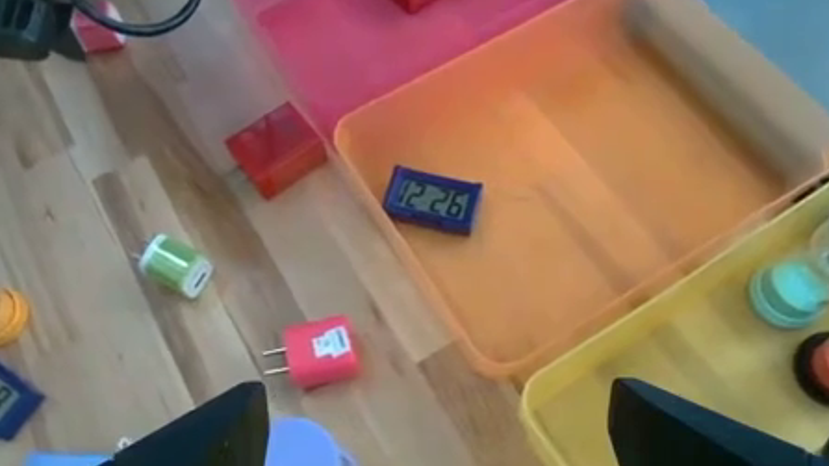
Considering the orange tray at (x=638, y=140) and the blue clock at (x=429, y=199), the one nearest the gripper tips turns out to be the blue clock.
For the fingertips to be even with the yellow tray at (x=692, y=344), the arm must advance 24.1cm.
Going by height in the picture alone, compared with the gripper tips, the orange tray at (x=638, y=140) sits higher.
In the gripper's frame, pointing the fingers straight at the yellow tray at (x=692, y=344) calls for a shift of 17.4cm right and 10.1cm down.
